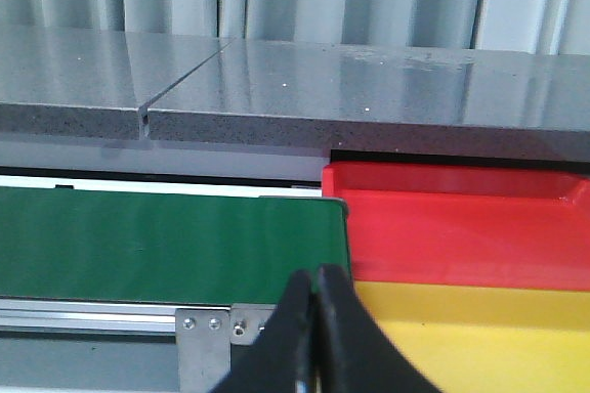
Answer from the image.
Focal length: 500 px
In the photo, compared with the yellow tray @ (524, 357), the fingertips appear higher.
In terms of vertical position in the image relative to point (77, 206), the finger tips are further down.
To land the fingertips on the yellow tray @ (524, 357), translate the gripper 150mm to the right, 186mm down and 200mm forward.
